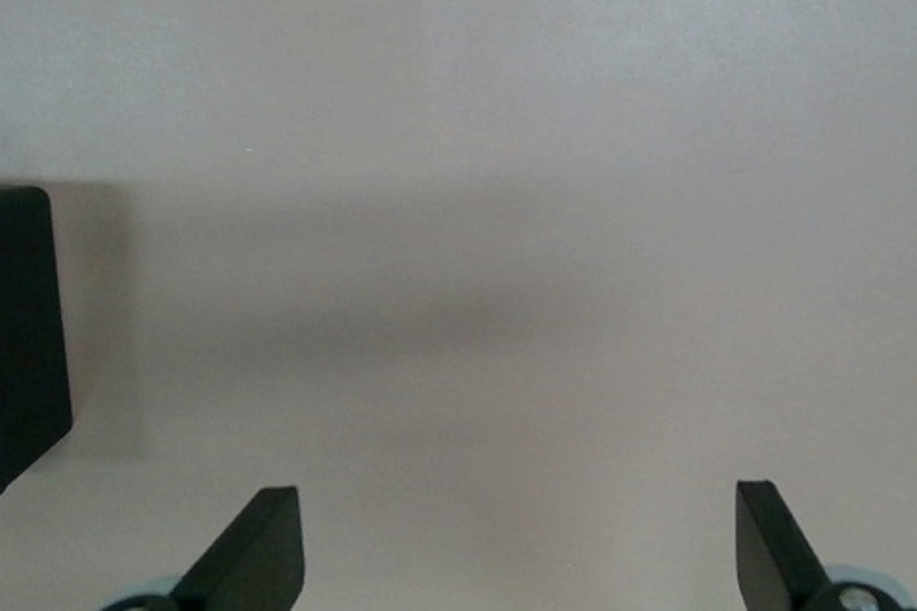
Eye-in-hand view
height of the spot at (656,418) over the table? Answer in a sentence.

Relative to the table, the height of the spot at (656,418) is 0.0 in.

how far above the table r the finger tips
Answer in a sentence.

The tool tip's height over the table is 17.7 in.

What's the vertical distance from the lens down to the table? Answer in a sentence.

The lens's height over the table is 23.6 in.

